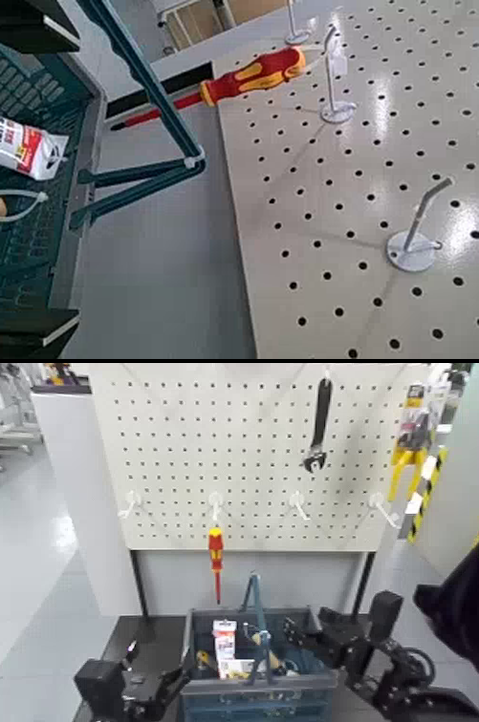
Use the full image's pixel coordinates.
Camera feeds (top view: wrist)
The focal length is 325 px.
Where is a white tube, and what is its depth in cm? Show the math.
Pixel: (12, 138)
Edge pixels: (4, 167), (19, 124)
Size in the image = √((19 − 4)² + (167 − 124)²) = 46 px
Real size ≈ 4.2 cm
Depth = focal length × real size / size in the image = 325 × 4.2 / 46 = 29.7 cm
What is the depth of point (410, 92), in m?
0.34
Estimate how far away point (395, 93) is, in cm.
34.7
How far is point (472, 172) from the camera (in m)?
0.27
